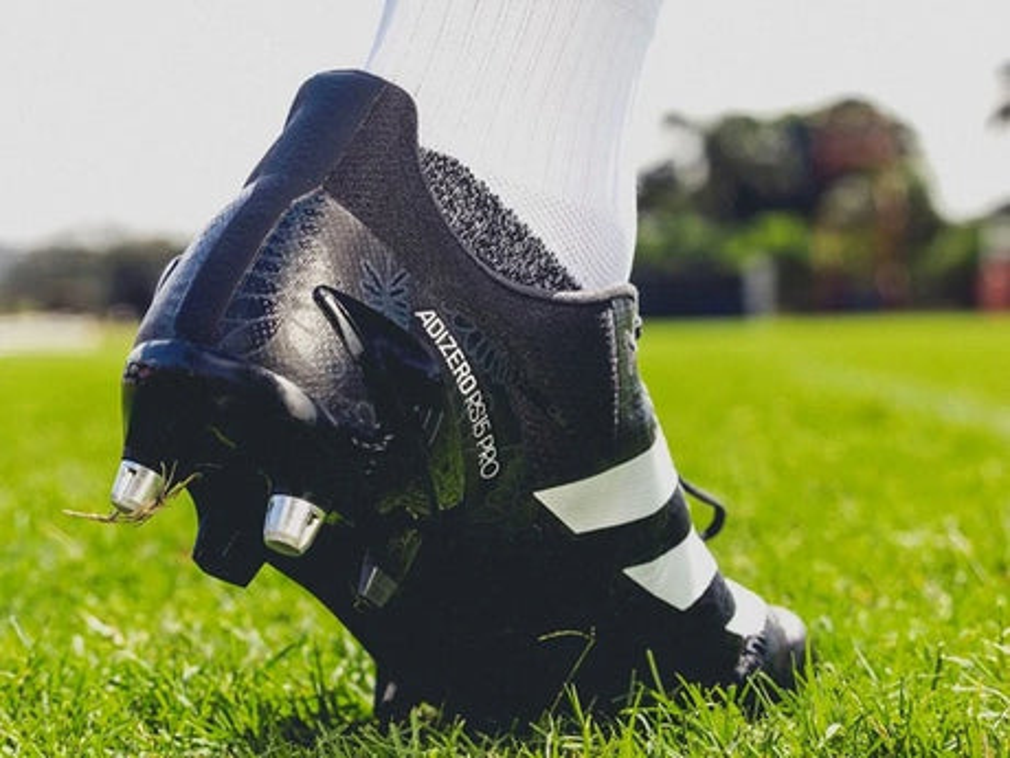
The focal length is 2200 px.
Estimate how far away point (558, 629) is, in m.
0.69
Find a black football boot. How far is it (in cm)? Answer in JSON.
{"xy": [429, 429], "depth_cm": 68.6}
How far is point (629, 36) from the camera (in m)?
0.70
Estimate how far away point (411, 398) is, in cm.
68.6
